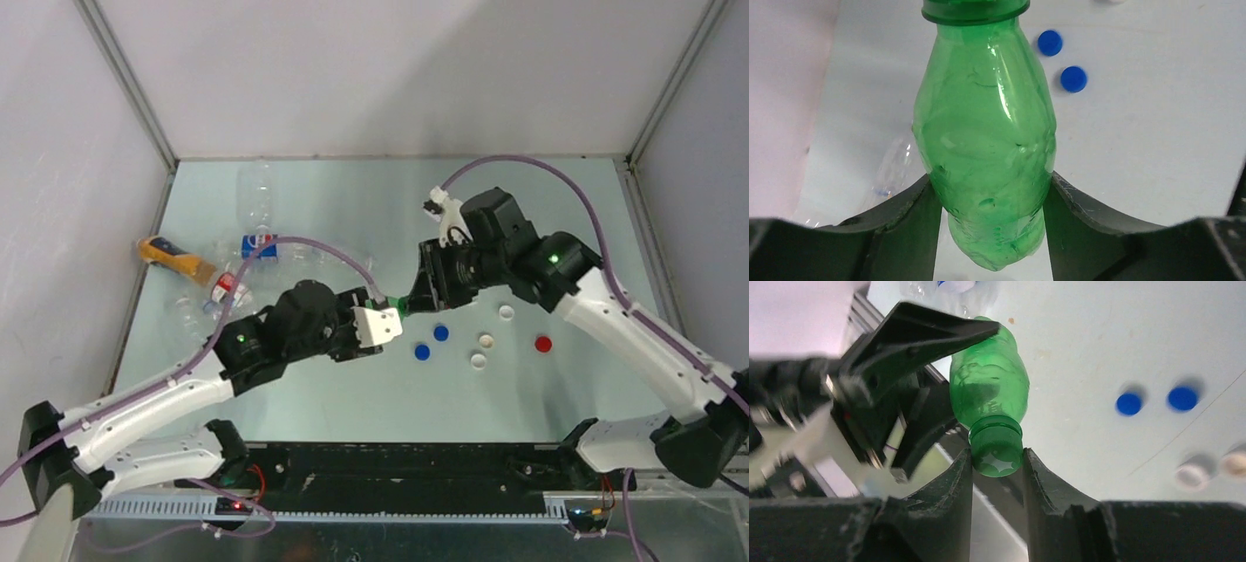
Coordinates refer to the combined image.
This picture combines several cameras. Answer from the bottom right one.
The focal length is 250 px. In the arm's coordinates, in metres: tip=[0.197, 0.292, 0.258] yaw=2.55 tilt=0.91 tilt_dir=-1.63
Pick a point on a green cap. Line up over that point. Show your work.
Green cap: at (996, 450)
Going straight down, the gripper lands at: (1098, 413)
Offset right in the image ≈ 0.010 m (as if seen from straight overhead; perspective puts the point's pixel left of the landing spot)
Offset up in the image ≈ 0.005 m (as if seen from straight overhead; perspective puts the point's pixel below the landing spot)
Image right, in the arm's axes = (cos(yaw), sin(yaw)) = (cos(2.55), sin(2.55)) = (-0.830, 0.558)
Image up, in the arm's axes = (-sin(yaw), cos(yaw)) = (-0.558, -0.830)
Move = offset right * image right + offset up * image up = 0.010 * (-0.830, 0.558) + 0.005 * (-0.558, -0.830) = (-0.011, 0.001) m
New position = tip + move = (0.197, 0.292) + (-0.011, 0.001) = (0.186, 0.293) m
Distance to move = sqrt((-0.011)^2 + 0.001^2) = 0.011 m
Already lined up (within 0.02 m)? 0.011 < 0.02, so yes
